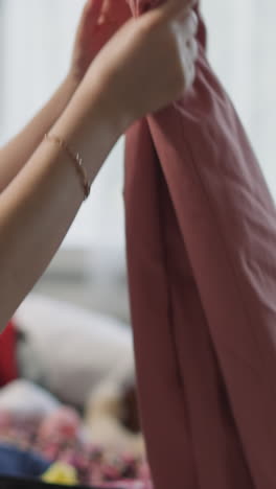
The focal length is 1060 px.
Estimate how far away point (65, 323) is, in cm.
199.3
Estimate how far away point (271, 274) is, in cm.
98.5
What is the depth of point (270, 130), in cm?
199.3
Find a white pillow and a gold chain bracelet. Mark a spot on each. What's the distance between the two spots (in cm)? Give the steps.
White pillow: pixel (71, 348), depth ~ 195.1 cm
Gold chain bracelet: pixel (73, 159), depth ~ 92.3 cm
Offset across the image ~ 27.4 cm
Depth offset = 195.1 - 92.3 = 102.8 cm
Total distance = sqrt(offset across the image**2 + depth offset**2) = sqrt(27.4**2 + 102.8**2) = 106.4 cm
